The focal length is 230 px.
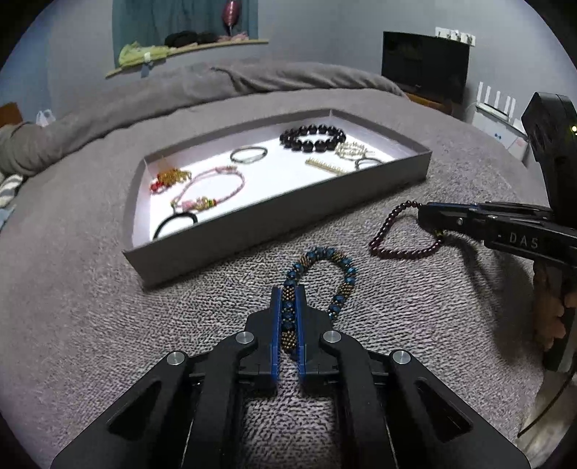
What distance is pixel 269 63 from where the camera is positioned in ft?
2.165

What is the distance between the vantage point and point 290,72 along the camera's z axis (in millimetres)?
652

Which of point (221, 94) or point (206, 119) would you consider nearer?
point (206, 119)

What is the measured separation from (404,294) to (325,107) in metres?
0.492

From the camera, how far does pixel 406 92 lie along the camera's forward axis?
1.194 meters

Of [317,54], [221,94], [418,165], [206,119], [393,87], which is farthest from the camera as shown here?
[317,54]

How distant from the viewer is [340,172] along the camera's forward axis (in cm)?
22.5

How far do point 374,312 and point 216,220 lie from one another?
0.337 feet

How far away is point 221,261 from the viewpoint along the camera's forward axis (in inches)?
5.71

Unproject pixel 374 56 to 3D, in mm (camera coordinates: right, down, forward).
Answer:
(778, -1623, 1448)

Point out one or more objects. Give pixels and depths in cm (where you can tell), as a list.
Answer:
- shallow grey tray (253, 224): 14.0 cm
- pink cord bracelet (213, 184)
- rumpled grey duvet (216, 81): 58.3 cm
- black bead bracelet (313, 138)
- gold bar clip (324, 166): 23.5 cm
- red bracelet (388, 231)

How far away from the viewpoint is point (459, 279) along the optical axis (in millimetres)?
119

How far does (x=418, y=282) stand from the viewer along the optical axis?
0.123 m

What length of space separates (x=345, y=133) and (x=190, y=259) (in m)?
0.292

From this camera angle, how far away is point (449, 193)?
7.69 inches

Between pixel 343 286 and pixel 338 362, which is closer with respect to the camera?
pixel 338 362

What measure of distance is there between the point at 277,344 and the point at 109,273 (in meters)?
0.157

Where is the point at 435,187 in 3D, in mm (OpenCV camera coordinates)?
(162, -53, 206)
